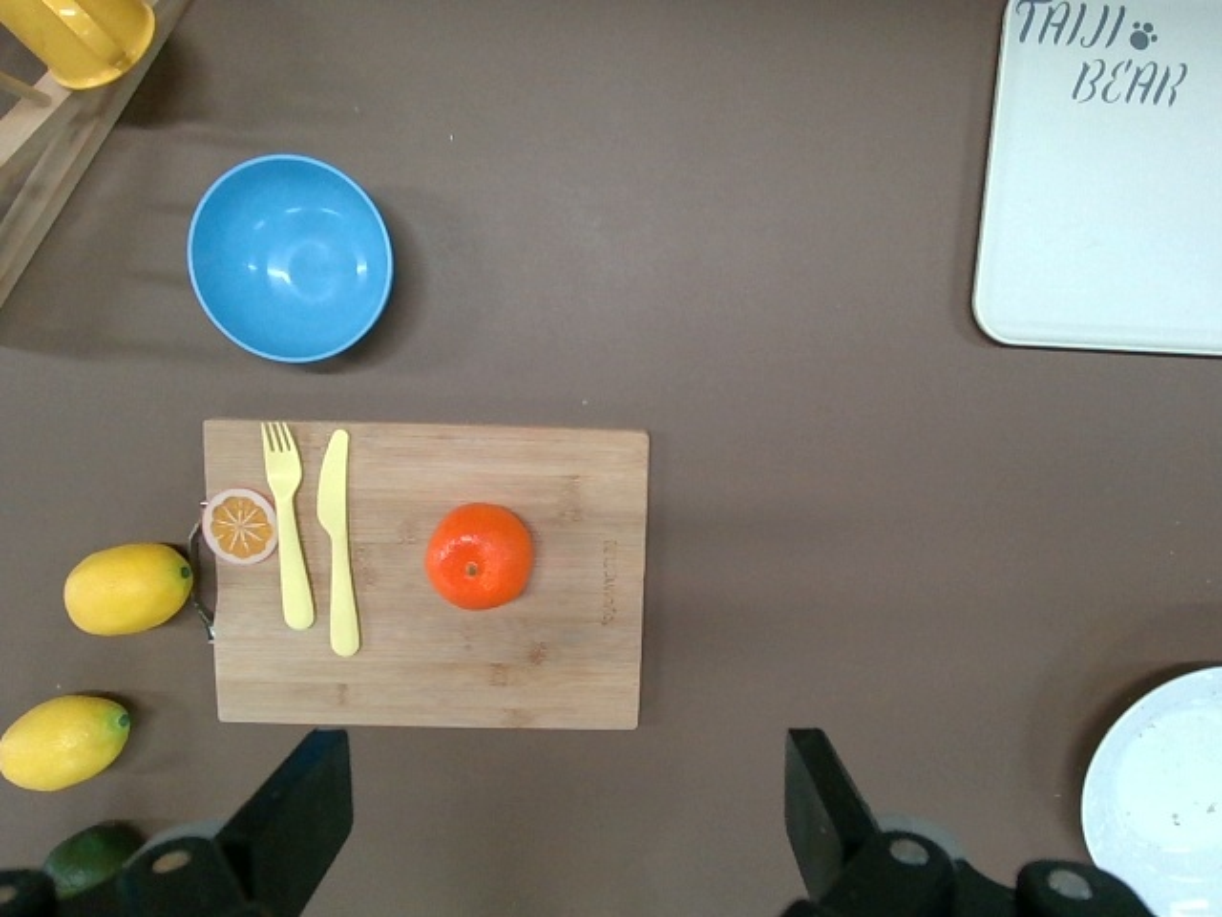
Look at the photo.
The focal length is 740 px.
Checking: how far is the pale yellow fork from my camera right now? [cm] 54.2cm.
Say how far the yellow knife located at (333, 482) is from the blue bowl located at (291, 268). [cm] 15.7cm.
For a 9cm opening, is the blue bowl narrow enough? No.
gripper aperture needed for the orange located at (482, 549)? [cm] 7.4cm.
